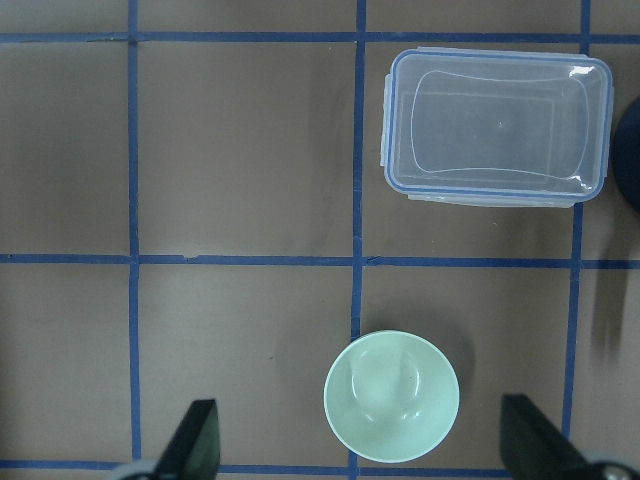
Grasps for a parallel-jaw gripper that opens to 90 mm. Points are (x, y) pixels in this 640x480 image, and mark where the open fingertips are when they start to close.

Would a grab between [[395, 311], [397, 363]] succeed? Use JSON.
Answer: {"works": true}

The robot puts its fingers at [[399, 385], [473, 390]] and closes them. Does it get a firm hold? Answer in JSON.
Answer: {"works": true}

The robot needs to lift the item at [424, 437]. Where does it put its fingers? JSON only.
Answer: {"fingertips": [[412, 376], [457, 362]]}

